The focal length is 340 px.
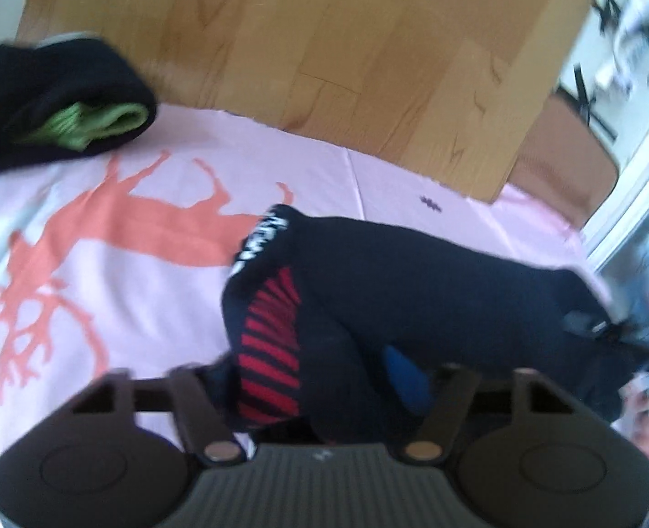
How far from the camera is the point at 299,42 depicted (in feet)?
1.108

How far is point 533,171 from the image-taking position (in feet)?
1.570

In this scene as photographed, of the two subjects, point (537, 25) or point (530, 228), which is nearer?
point (537, 25)

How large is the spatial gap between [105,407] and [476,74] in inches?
19.57

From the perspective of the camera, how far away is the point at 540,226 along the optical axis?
0.535 meters

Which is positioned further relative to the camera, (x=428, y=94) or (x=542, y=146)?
(x=542, y=146)

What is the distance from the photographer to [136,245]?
0.599ft

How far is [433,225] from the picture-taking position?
36.4cm

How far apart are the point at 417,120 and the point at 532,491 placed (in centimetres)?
45.4

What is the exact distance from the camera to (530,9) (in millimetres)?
296

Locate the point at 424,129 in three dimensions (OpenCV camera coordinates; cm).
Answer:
(13.7, -18.6, 43.0)

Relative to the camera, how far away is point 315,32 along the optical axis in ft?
1.085

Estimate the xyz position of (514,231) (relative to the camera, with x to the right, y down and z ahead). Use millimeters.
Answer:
(290, -51, 461)

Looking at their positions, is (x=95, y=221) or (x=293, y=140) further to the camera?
(x=293, y=140)

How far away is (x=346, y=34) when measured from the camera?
0.335 metres

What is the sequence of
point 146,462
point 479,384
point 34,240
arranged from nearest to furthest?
point 146,462 → point 479,384 → point 34,240

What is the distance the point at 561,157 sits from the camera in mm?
460

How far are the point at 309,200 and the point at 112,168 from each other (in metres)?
0.170

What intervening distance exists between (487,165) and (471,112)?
0.092m

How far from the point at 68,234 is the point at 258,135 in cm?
24.2

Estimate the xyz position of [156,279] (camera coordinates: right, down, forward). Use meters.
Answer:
(-0.093, 0.009, 0.173)

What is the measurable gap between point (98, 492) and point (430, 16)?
1.548 feet

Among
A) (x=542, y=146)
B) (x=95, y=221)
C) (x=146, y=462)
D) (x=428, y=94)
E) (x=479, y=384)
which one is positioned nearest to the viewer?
(x=146, y=462)
